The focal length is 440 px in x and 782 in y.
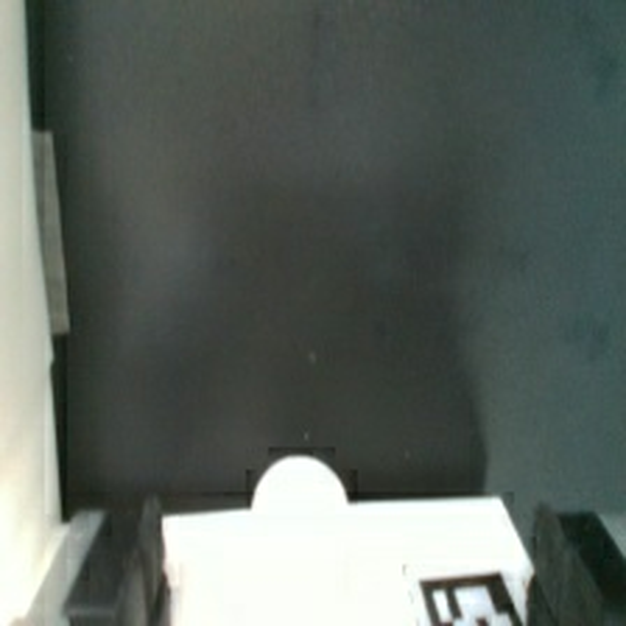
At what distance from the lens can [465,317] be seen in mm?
111

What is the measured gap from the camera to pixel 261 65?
0.09m

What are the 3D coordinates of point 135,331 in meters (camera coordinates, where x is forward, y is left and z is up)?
(0.101, 0.042, -0.003)

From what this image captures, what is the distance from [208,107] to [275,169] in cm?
1.6

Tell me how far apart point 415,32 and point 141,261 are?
0.217 feet

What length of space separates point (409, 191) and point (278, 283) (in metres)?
0.03

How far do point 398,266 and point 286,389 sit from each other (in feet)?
0.10

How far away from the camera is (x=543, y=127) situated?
0.10 metres

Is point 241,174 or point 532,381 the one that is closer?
point 241,174

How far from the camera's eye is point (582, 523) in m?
0.08

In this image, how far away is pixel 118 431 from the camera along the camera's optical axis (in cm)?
10.6

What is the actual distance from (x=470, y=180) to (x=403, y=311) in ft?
0.08

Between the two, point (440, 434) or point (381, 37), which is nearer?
point (381, 37)

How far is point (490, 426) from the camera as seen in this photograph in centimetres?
11.8

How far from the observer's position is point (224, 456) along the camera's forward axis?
11.1 cm

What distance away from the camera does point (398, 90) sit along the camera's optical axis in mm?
97

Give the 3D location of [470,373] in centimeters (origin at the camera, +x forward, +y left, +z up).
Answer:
(11.4, -4.0, -0.9)

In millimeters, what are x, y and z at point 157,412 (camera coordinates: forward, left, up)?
(106, 38, -14)

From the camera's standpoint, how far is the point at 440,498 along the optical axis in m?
0.12

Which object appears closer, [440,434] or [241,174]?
[241,174]
